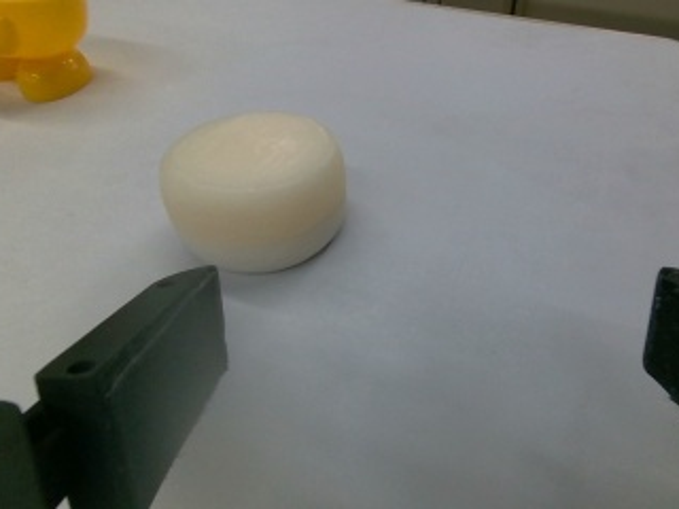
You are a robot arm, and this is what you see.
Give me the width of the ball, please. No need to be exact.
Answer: 63 mm
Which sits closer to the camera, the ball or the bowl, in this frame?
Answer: The ball
